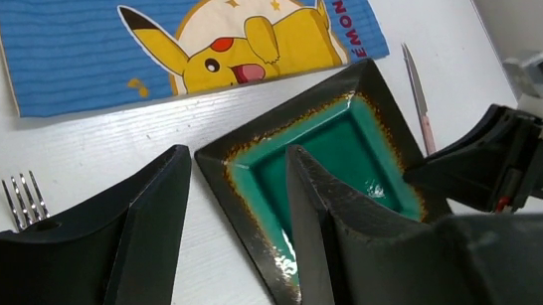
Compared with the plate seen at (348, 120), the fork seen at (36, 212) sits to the left in the photo.
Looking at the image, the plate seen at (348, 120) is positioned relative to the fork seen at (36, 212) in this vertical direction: up.
